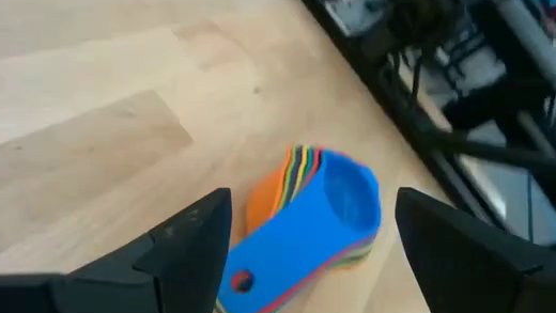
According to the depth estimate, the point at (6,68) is 19.4 cm from the camera.
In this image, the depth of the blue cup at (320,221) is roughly 19.3 cm.
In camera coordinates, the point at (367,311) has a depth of 27.9 cm.
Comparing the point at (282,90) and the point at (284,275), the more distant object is the point at (282,90).
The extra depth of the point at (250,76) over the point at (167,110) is 7.5 cm.
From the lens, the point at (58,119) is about 19.9 cm away.
